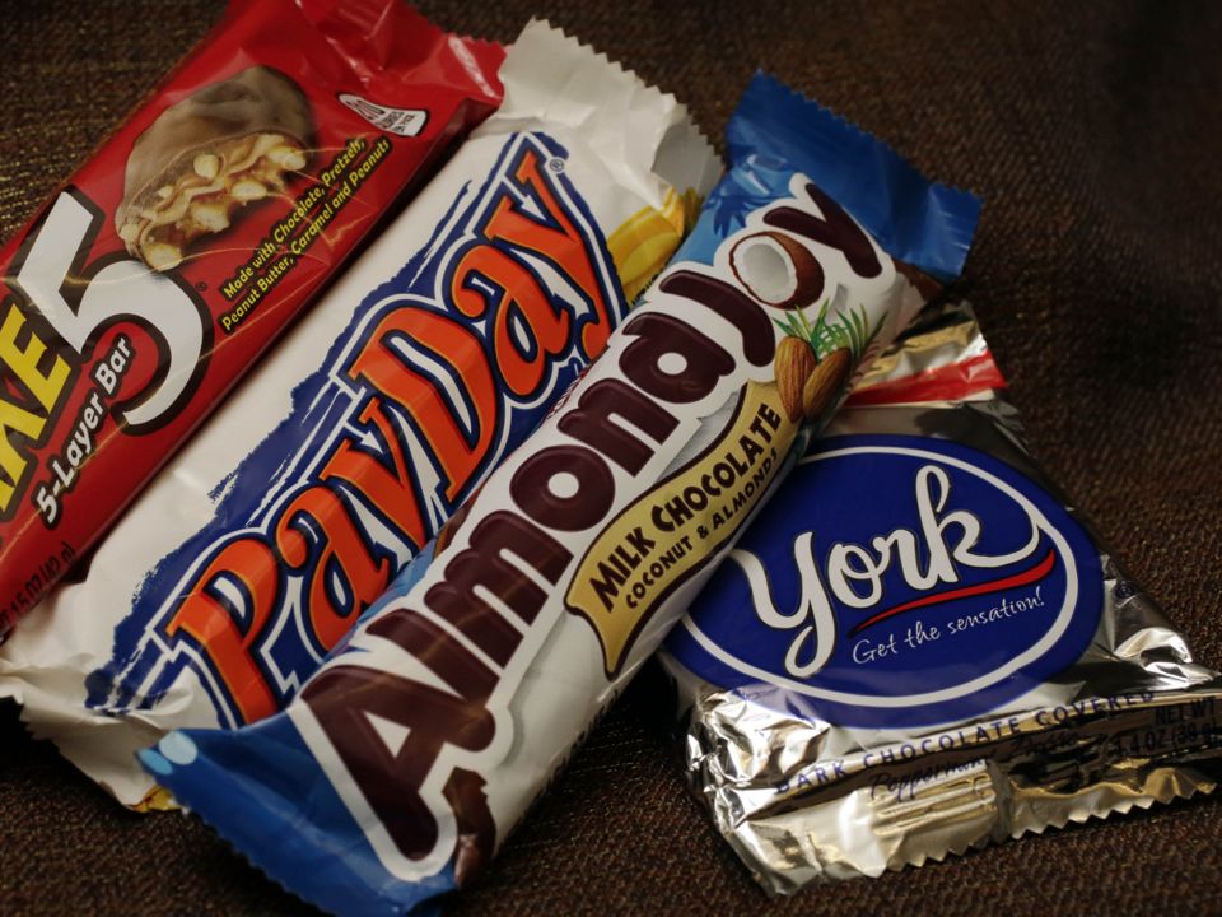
Longest visible extent of the white and blue wrapper seen at column 586, row 526? (in cm)

That's around 15.0 cm.

